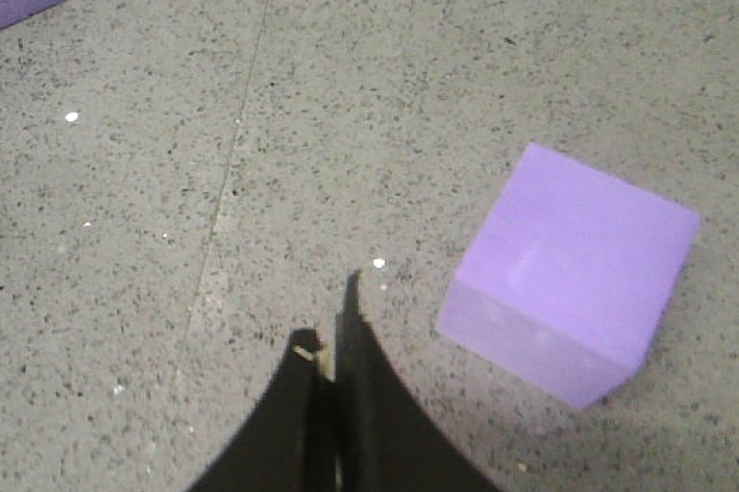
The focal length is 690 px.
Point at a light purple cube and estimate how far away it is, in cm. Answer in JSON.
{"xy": [567, 271], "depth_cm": 21.9}
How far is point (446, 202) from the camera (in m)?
0.30
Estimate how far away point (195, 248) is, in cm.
29.5
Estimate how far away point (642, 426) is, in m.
0.25
